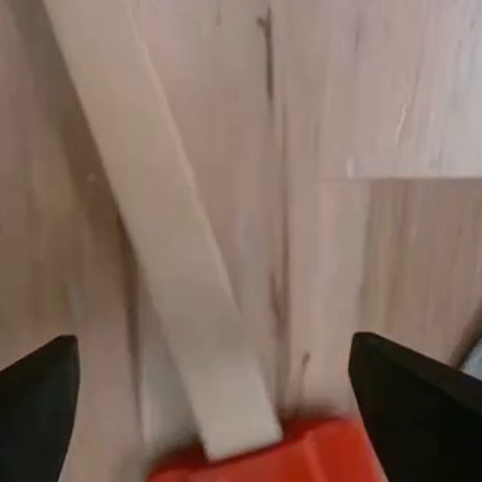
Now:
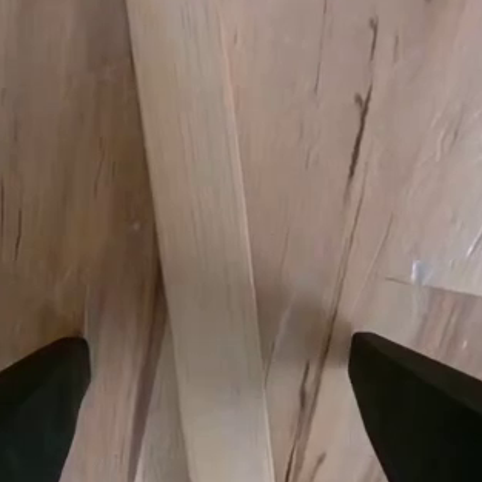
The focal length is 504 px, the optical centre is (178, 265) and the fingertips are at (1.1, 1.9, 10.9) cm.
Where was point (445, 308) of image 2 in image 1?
[388, 198]
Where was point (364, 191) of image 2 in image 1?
[285, 106]
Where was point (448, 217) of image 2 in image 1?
[368, 113]
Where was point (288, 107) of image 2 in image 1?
[199, 45]
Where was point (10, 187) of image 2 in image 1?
out of view
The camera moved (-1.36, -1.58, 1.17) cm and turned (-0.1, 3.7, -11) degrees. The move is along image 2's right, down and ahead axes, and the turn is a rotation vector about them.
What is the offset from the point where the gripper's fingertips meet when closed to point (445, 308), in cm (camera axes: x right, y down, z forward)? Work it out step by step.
Match in image 1: (388, 198)
Lens distortion: small
With the camera's turn undone = (388, 198) rotated by (0.1, -3.7, 11) degrees = (360, 236)
Parallax in x = 360 − 445 = -85 px
Pixels from centre = 360 − 178 = 182 px
Depth = (focal length × move right − pixels from centre × move ahead) ÷ parallax = (504 × (-1.36) − 182 × 1.17) ÷ (-85) = (-685.44 − 212.94) ÷ (-85) = -898.38 ÷ (-85) = 10.6 cm
Right of the camera = (x − centre x) × depth ÷ focal length = (445 − 178) × 10.6 ÷ 504 = 5.6 cm
Down from the camera = (y − centre y) × depth ÷ focal length = (308 − 265) × 10.6 ÷ 504 = 0.9 cm
Offset = (right, down, depth) − fingertips = (5.6, 0.9, 10.6) − (1.1, 1.9, 10.9) = (4.5, -1.0, -0.3) cm
Would closing now pinch that exact spot? maybe
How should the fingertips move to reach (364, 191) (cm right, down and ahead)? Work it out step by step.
Match in image 1: (285, 106)
Lens distortion: small
With the camera's turn undone = (285, 106) rotated by (0.1, -3.7, 11) degrees = (280, 127)
Parallax in x = 280 − 364 = -84 px
Pixels from centre = 280 − 178 = 102 px
Depth = (focal length × move right − pixels from centre × move ahead) ÷ parallax = (504 × (-1.36) − 102 × 1.17) ÷ (-84) = (-685.44 − 119.34) ÷ (-84) = -804.78 ÷ (-84) = 9.6 cm
Right of the camera = (x − centre x) × depth ÷ focal length = (364 − 178) × 9.6 ÷ 504 = 3.5 cm
Down from the camera = (y − centre y) × depth ÷ focal length = (191 − 265) × 9.6 ÷ 504 = -1.4 cm
Offset = (right, down, depth) − fingertips = (3.5, -1.4, 9.6) − (1.1, 1.9, 10.9) = (2.4, -3.3, -1.3) cm
Would closing now pinch that exact spot? no
